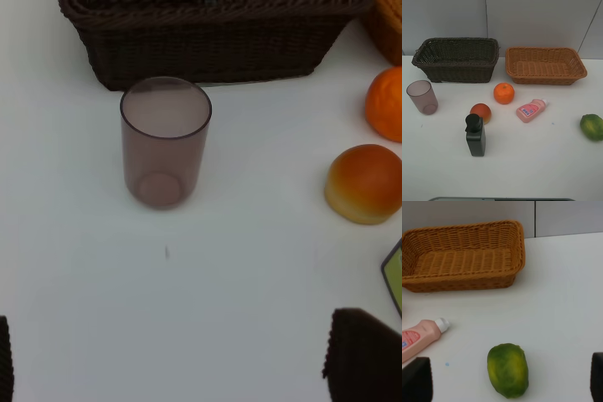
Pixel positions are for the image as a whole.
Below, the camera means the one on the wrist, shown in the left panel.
Distance from the end of the fingers to the cup at (165, 139), please. Roughly is fine. Reply in plain English.

The gap between the jaw tips and the cup at (165, 139) is about 0.24 m.

Distance from the end of the fingers to the reddish-orange fruit at (395, 105), please. Roughly is fine. Reply in plain English.

The gap between the jaw tips and the reddish-orange fruit at (395, 105) is about 0.43 m.

